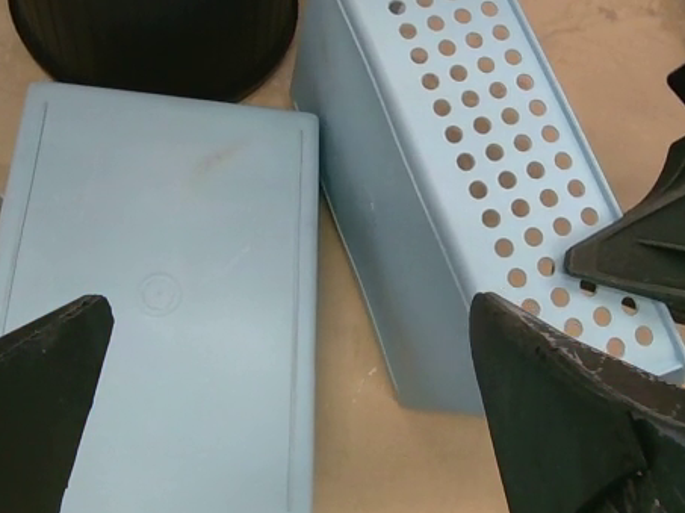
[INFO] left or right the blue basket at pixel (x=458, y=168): right
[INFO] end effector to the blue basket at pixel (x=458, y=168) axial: 4.7 inches
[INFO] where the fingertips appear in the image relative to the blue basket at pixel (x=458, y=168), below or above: below
